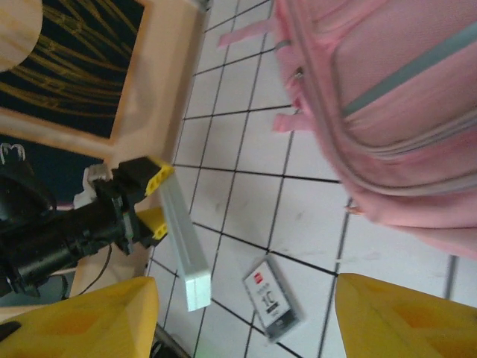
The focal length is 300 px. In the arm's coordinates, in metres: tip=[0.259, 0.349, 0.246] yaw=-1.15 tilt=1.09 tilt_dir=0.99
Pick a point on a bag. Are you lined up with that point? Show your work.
Bag: at (380, 72)
Going straight down, the gripper lands at: (448, 292)
Gap right in the picture ≈ 0.010 m (measured parallel to the ground, though from here the point appears left of the landing spot)
Gap up in the picture ≈ 0.177 m
Picture right, in the arm's axes = (cos(yaw), sin(yaw)) = (cos(-1.15), sin(-1.15)) = (0.408, -0.913)
Picture up, in the arm's axes = (-sin(yaw), cos(yaw)) = (0.913, 0.408)
Move = gap right * picture right + gap up * picture up = 0.010 * (0.408, -0.913) + 0.177 * (0.913, 0.408) = (0.166, 0.063) m
Target = tip + move = (0.259, 0.349) + (0.166, 0.063) = (0.425, 0.412) m
Length of the move = sqrt(0.166^2 + 0.063^2) = 0.178 m
Lined up (within 0.02 m)? 0.178 >= 0.02, so no
